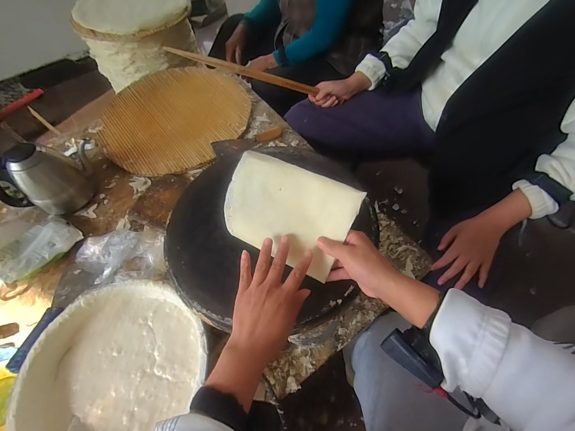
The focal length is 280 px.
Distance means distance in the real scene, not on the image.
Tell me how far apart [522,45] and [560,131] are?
0.171 m

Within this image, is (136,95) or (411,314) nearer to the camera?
(411,314)

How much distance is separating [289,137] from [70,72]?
70.87 inches

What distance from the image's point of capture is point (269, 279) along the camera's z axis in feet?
1.263

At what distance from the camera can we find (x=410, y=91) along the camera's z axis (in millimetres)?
705

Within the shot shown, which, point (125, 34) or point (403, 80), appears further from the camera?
point (125, 34)

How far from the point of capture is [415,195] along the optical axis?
3.888ft

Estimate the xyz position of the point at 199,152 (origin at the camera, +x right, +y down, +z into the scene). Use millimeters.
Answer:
(-241, -173, 789)

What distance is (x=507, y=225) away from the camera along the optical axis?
0.521 metres

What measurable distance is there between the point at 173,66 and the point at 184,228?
2.492 ft

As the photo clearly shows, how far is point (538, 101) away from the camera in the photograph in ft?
1.574

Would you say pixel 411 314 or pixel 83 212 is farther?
pixel 83 212

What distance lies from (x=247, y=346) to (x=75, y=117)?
187.8cm

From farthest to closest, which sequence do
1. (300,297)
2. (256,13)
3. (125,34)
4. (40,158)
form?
(256,13)
(125,34)
(40,158)
(300,297)

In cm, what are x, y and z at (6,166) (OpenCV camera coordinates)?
(-59.7, -10.5, 62.3)

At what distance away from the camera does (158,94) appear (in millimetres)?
930

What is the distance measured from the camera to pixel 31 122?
58.75 inches

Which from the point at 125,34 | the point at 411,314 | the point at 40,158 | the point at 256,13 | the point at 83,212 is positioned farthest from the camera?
the point at 256,13

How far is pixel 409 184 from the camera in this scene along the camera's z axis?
120.4 centimetres

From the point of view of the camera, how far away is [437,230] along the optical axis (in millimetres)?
651

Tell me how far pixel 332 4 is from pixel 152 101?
0.645 meters

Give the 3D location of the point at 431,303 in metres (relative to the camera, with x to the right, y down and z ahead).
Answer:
(0.168, 0.102, 0.321)

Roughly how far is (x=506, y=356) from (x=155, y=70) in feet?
3.863
